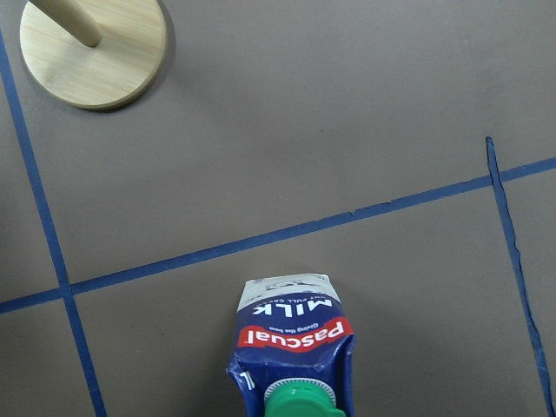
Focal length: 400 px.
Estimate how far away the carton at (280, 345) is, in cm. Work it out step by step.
True size: about 5.5 cm
Opposite edges: (235, 345), (354, 345)
Size in pixels = 354 - 235 = 119 px
Depth = focal length * true size / size in pixels = 400 * 5.5 / 119 = 18.5 cm
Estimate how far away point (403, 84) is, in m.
0.362
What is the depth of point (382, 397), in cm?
36.9
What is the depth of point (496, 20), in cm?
36.2
